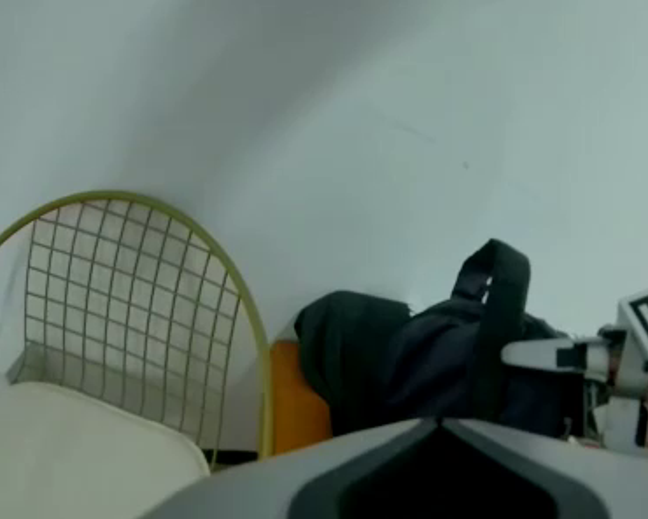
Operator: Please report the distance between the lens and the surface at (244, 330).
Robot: 18.6 in.
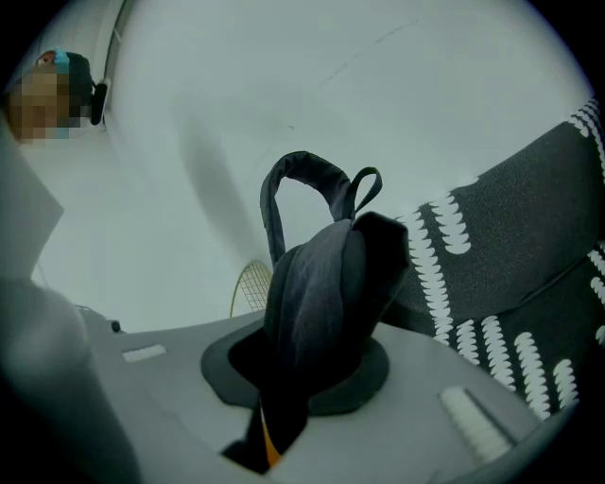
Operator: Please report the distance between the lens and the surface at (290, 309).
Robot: 2.8 in.
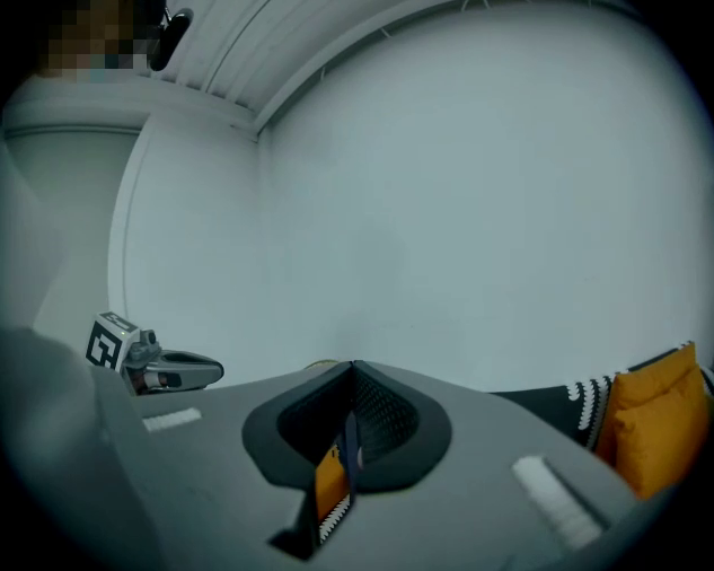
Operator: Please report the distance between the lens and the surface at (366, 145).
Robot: 30.0 in.
